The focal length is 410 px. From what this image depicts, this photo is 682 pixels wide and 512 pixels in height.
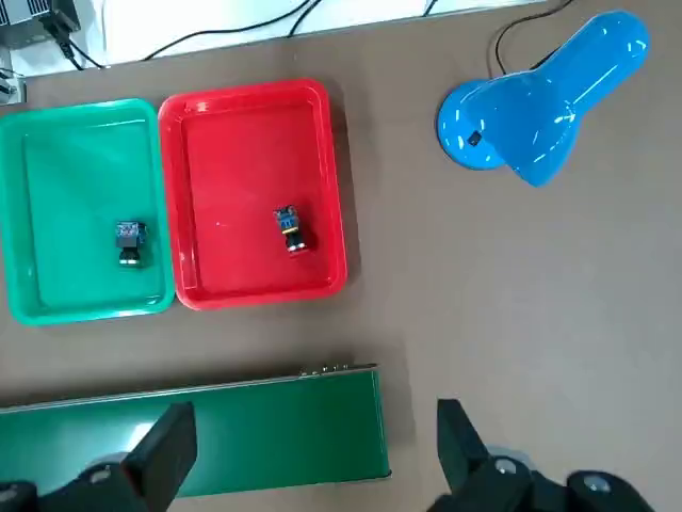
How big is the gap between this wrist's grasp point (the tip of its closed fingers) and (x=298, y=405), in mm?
456

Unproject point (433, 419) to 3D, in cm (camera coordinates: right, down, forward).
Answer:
(14.2, 25.3, 64.3)

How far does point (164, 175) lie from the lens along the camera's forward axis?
62.5 centimetres

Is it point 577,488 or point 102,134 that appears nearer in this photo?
point 577,488

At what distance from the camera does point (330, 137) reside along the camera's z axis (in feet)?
2.033

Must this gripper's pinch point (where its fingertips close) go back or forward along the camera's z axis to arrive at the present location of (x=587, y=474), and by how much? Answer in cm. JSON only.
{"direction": "back", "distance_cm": 6.3}

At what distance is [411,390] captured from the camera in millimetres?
644

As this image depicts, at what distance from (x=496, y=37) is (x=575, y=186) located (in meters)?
0.265

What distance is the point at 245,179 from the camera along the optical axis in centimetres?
65.2

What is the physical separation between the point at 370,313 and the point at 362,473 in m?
0.228

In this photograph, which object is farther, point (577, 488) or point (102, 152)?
point (102, 152)

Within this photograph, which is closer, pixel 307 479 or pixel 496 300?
pixel 307 479

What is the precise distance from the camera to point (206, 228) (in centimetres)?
65.4

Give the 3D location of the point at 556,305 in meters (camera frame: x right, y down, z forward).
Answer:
(0.334, 0.074, 0.639)

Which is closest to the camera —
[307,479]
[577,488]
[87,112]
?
[577,488]

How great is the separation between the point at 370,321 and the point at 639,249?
433 mm

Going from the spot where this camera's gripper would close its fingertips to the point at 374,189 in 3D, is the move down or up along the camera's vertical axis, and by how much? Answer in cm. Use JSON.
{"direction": "up", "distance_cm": 16.2}

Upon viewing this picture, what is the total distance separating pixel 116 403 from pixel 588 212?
30.04 inches

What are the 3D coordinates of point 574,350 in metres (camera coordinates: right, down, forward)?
(0.362, 0.144, 0.637)

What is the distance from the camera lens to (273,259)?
2.132 ft

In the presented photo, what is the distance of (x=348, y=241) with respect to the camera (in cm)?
65.0

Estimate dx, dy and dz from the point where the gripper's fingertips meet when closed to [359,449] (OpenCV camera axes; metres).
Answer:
(0.033, 0.215, 0.422)

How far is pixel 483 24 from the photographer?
64.5cm

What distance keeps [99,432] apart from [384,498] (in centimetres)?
43.7

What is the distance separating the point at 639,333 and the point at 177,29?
875 mm

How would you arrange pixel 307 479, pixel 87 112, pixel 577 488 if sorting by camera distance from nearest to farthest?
pixel 577 488
pixel 307 479
pixel 87 112

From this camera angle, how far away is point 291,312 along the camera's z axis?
2.137ft
